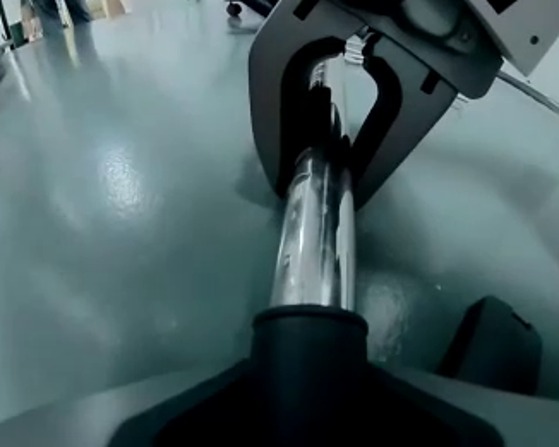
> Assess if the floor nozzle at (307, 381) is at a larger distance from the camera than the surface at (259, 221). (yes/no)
no
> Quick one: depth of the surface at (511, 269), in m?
0.143 metres
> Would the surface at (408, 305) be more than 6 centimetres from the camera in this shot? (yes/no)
yes
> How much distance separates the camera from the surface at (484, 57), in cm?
9.0 centimetres
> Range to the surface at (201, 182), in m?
0.183 metres
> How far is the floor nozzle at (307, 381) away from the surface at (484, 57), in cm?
15.7 centimetres
